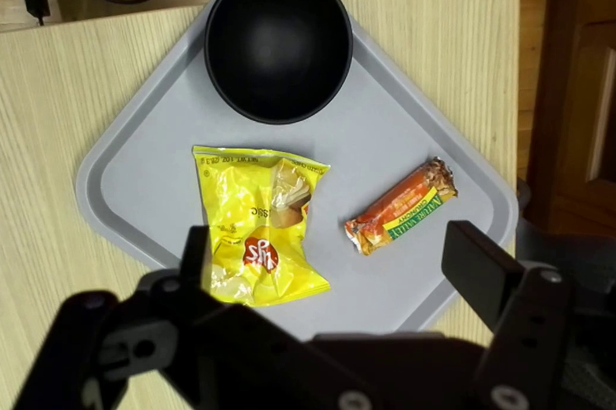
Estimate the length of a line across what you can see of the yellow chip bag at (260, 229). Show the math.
True size ≈ 15.6 cm
Edge pixels: (260, 149), (261, 307)
Size in the image = √((261 - 260)² + (307 - 149)²) = 158 px
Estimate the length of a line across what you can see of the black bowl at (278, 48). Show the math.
True size ≈ 12.2 cm
Edge pixels: (204, 53), (353, 53)
Size in the image = 353 - 204 = 149 px
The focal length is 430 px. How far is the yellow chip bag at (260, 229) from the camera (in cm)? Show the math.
Depth = focal length · true size / size in the image = 430 · 15.6 / 158 = 42.5 cm
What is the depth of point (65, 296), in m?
0.438
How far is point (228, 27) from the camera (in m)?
0.369
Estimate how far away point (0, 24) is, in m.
1.016
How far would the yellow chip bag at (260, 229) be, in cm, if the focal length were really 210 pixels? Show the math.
Depth = focal length · true size / size in the image = 210 · 15.6 / 158 = 20.7 cm
